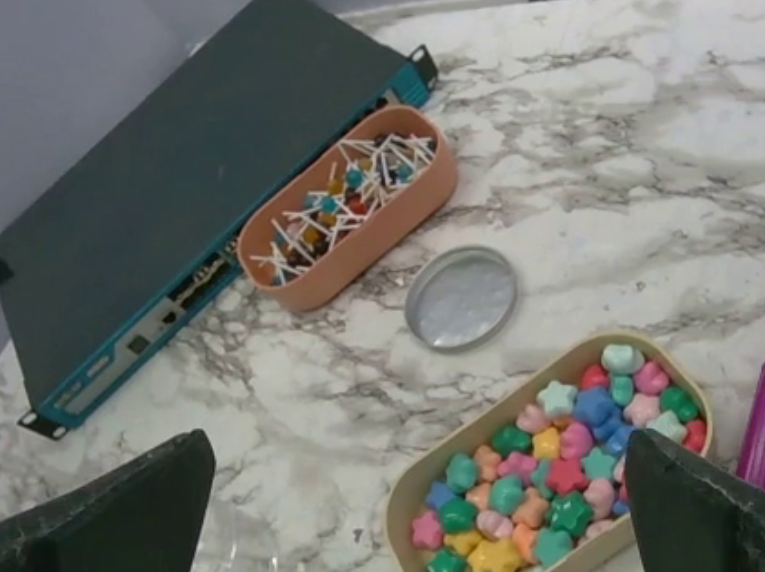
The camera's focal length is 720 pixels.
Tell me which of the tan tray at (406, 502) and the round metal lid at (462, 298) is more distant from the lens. The round metal lid is further.
